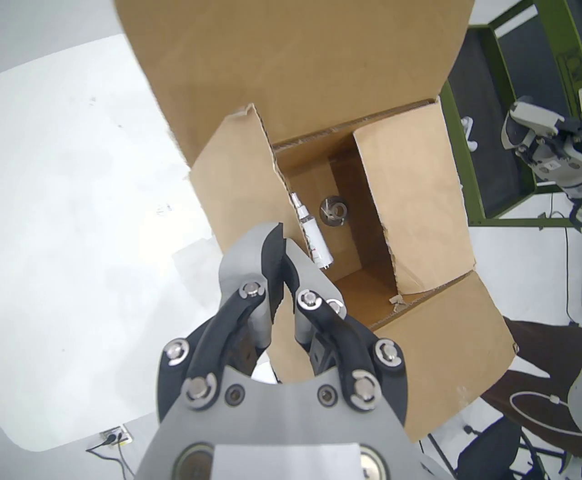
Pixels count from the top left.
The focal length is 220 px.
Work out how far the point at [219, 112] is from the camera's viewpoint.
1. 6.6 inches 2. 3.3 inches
1.
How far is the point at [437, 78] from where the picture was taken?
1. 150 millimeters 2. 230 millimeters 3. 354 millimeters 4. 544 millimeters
2.
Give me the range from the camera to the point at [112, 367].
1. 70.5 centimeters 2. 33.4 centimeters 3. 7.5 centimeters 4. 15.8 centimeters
2.
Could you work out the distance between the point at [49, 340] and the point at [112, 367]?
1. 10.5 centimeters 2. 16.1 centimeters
1.
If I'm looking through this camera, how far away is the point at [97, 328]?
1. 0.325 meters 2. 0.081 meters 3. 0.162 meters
1.
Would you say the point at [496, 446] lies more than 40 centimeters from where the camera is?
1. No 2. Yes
2.
